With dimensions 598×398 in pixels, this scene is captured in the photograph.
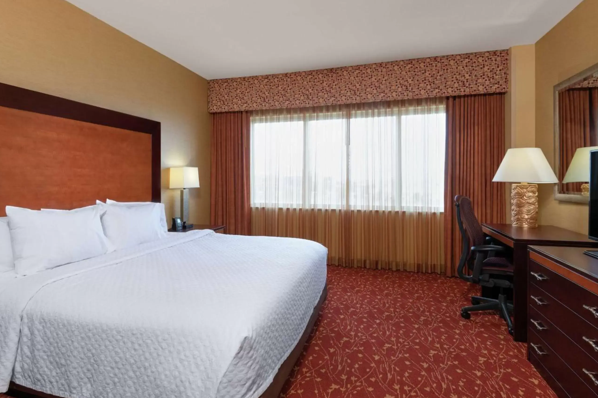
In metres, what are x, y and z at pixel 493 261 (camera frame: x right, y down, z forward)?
(1.74, 0.56, 3.05)

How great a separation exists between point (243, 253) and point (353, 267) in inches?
101

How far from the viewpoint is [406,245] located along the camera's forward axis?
4.62 metres

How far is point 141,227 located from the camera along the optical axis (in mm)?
2993

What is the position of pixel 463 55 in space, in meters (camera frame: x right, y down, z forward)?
(2.04, -1.80, 4.10)

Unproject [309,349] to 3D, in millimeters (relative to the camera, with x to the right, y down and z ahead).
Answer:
(76, 1140, 2508)

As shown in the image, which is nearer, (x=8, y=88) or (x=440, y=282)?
(x=8, y=88)

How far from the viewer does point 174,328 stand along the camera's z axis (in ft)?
4.79

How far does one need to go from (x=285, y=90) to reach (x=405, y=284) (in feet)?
10.2

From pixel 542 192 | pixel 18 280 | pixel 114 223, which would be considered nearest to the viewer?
pixel 18 280

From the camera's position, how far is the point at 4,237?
2.08m

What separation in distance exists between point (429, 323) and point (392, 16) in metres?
2.87

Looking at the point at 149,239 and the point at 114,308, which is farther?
the point at 149,239

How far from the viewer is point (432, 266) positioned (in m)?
4.59

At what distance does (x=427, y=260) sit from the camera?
14.9 ft

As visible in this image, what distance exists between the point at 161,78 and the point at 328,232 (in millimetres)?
3106

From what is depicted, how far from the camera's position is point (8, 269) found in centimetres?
207

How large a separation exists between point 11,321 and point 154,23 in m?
2.83

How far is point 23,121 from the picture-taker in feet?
7.68

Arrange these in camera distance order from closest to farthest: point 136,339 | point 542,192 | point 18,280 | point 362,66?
1. point 136,339
2. point 18,280
3. point 542,192
4. point 362,66

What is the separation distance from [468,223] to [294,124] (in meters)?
2.82

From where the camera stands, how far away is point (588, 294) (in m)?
1.74

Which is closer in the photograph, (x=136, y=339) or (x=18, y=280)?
(x=136, y=339)
